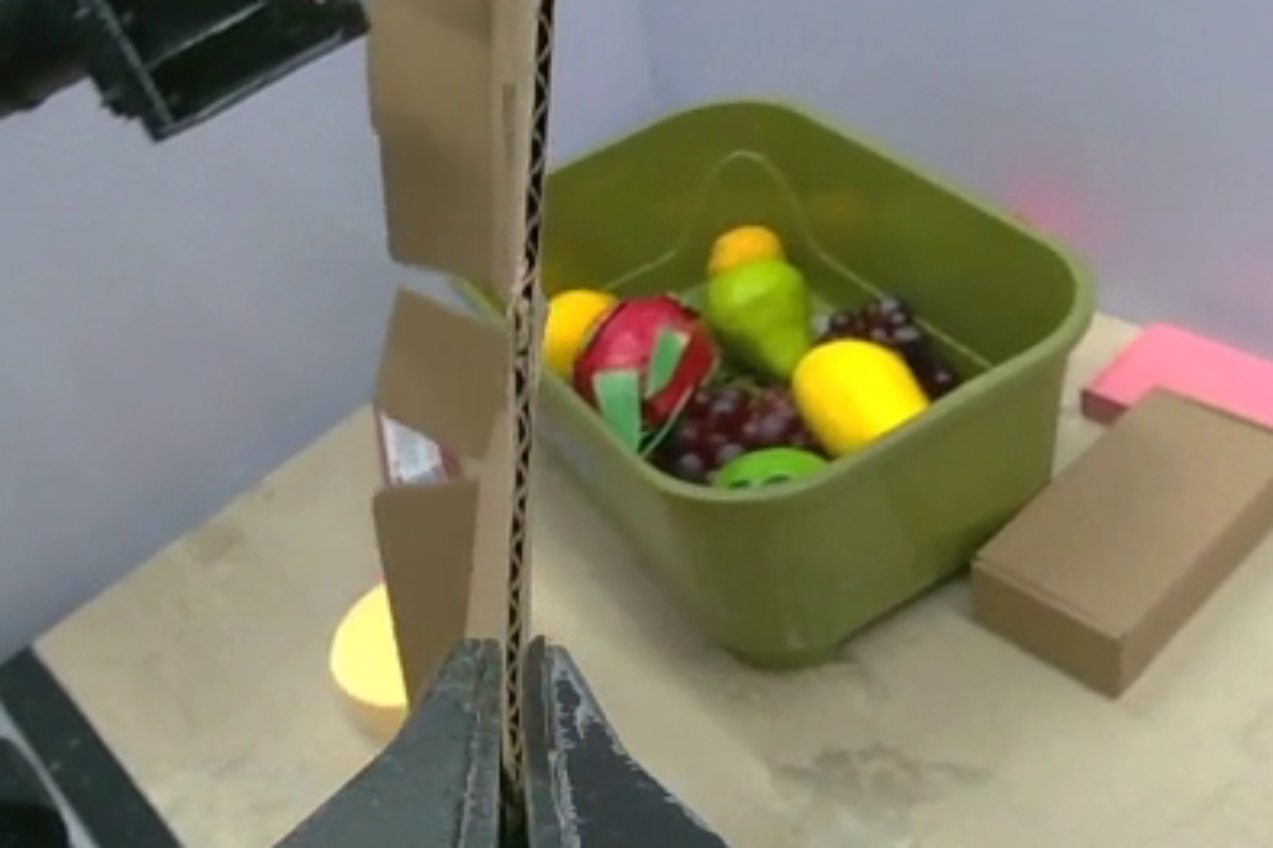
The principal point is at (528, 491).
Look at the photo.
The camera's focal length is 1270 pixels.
Provide the 3D position vector of the green ball in the camera's frame, axes x right, y up, z backward, in cm. -> (13.6, 1.1, -67.3)
